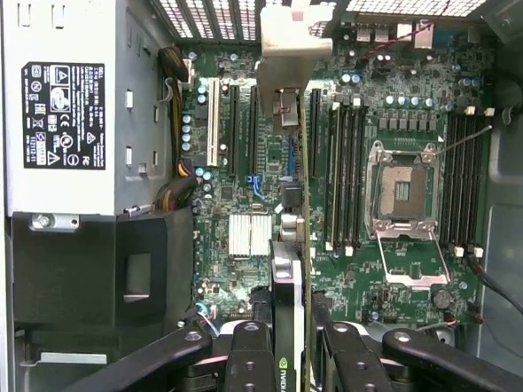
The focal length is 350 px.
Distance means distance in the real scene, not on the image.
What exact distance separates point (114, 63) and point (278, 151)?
0.605 ft

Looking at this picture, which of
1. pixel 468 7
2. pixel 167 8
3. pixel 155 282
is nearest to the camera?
pixel 155 282

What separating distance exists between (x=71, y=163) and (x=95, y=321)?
0.330ft

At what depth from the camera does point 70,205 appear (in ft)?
0.712

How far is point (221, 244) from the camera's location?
36.4 centimetres

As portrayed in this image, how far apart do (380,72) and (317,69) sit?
63mm

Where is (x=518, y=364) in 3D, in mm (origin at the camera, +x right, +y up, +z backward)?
(234, -152, -308)

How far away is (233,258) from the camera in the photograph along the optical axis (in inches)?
14.24

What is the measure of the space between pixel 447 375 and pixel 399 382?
1.4 centimetres

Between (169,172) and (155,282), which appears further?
(169,172)

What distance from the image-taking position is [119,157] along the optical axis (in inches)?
8.78

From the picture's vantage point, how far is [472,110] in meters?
0.336

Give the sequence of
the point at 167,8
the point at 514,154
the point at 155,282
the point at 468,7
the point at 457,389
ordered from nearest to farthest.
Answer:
the point at 457,389
the point at 155,282
the point at 167,8
the point at 468,7
the point at 514,154

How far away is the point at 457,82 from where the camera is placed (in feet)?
1.160

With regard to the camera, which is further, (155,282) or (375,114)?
(375,114)

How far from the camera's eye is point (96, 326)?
0.223 m

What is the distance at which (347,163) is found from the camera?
1.169 feet

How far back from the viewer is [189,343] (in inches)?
3.79

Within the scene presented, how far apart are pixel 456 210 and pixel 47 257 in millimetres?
367

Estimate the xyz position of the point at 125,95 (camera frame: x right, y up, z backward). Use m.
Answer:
(-0.089, 0.067, -0.232)

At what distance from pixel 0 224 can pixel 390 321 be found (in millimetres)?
354

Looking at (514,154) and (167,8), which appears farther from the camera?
(514,154)

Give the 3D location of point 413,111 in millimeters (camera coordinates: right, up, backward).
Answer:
(157, 87, -355)
